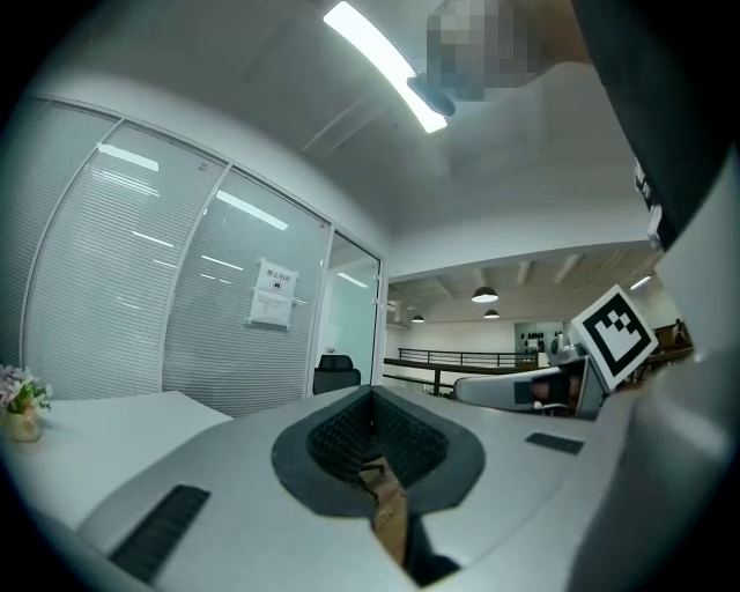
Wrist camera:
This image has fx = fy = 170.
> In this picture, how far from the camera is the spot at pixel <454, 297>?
263.2 in
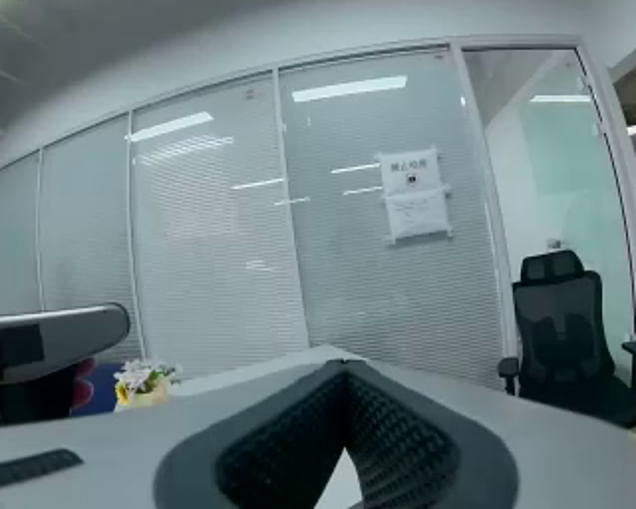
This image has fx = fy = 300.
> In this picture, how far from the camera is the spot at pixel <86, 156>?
82.1 in
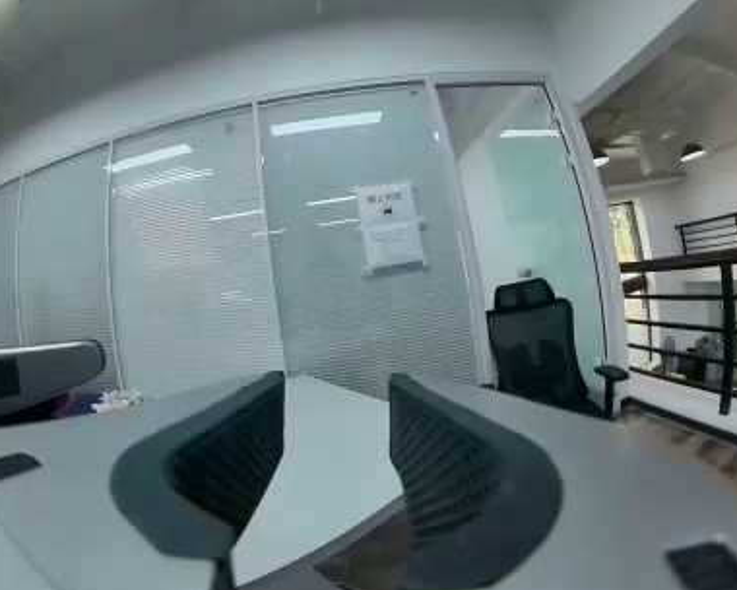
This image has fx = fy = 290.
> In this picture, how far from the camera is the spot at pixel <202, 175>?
61.7 in
